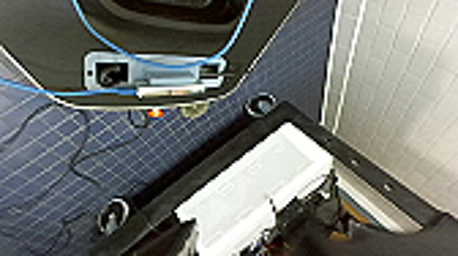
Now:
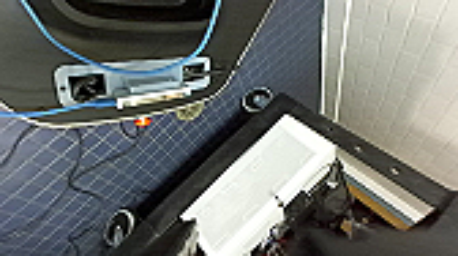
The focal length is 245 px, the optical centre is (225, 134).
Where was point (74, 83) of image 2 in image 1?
[102, 69]
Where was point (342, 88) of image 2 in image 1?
[344, 102]
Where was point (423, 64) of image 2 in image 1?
[425, 87]
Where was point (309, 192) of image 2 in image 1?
[303, 199]
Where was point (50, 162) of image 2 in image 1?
[55, 143]
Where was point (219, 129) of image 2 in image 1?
[221, 129]
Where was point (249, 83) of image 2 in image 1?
[254, 88]
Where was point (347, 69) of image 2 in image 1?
[351, 84]
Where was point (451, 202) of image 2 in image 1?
[438, 222]
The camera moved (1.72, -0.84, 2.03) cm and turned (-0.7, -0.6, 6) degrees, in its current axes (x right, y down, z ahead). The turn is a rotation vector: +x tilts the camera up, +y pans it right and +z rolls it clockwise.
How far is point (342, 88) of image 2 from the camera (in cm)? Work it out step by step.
Same point in image 1: (344, 102)
Lens distortion: small
With the camera's turn undone = (344, 102) rotated by (0.7, 0.6, -6) degrees = (343, 86)
Shift in y = 86 − 88 = -2 px, too small to triangulate
Estimated depth ≈ 142.8 cm
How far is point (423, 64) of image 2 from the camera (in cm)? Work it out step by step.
Same point in image 1: (425, 87)
Lens distortion: small
With the camera's turn undone = (425, 87) rotated by (0.7, 0.6, -6) degrees = (424, 62)
Shift in y = 62 − 64 = -2 px, too small to triangulate
Estimated depth ≈ 95.6 cm
